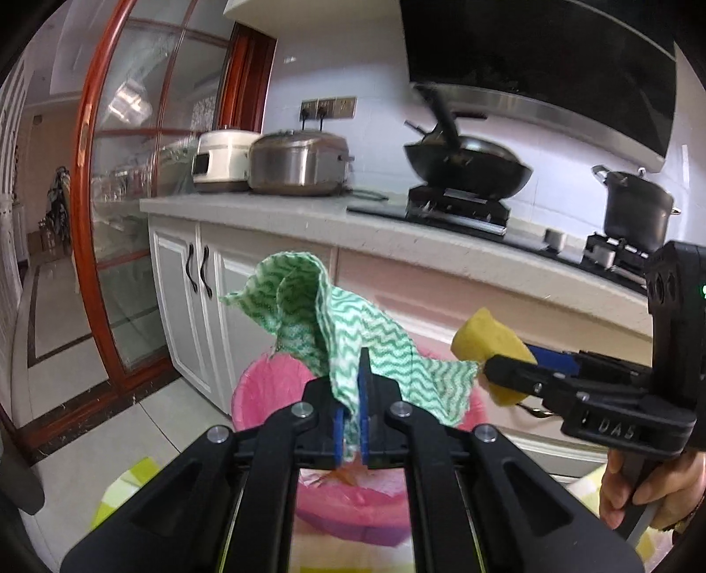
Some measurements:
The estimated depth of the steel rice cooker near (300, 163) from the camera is 26 in.
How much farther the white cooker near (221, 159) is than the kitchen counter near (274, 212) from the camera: 13 in.
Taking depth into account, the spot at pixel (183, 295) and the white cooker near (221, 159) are 18 in apart.
